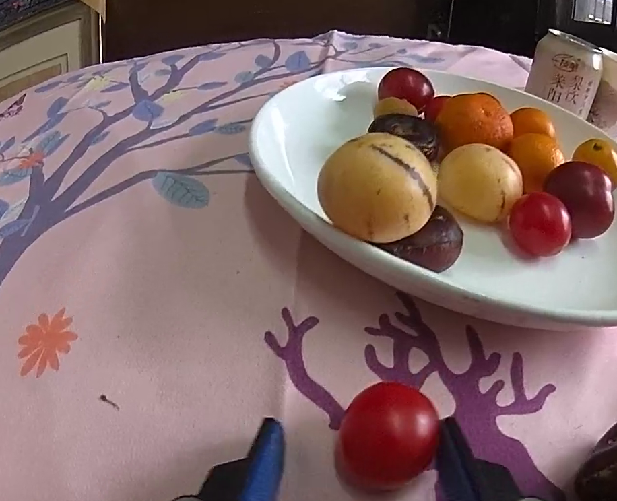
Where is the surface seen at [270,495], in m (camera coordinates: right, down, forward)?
(-0.011, 0.061, 0.092)

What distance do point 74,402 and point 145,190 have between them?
0.13m

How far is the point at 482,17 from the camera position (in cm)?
200.9

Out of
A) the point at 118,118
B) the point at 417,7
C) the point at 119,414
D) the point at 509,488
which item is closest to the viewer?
the point at 509,488

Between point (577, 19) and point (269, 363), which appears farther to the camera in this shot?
point (577, 19)

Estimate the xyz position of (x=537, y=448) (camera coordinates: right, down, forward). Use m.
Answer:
(0.079, 0.066, 0.115)

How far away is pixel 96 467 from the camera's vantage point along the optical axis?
0.11 meters

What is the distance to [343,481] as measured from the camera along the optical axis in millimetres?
111

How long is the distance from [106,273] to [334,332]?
11.0 cm

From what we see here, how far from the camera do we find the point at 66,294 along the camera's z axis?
0.554 feet

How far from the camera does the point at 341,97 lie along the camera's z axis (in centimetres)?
27.4

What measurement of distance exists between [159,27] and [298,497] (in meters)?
1.10

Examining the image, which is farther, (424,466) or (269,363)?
(269,363)

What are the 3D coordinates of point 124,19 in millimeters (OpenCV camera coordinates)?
(-482, -612, 875)

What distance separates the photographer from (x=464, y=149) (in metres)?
0.19

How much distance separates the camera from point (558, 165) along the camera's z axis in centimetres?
18.3

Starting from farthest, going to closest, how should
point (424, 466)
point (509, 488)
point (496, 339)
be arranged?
point (496, 339)
point (424, 466)
point (509, 488)

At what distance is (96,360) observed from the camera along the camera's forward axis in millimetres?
143

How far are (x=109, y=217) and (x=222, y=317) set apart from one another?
0.337 feet

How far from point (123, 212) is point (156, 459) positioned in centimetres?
14.0

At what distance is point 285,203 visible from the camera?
0.515ft

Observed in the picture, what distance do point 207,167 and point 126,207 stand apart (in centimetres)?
5.5
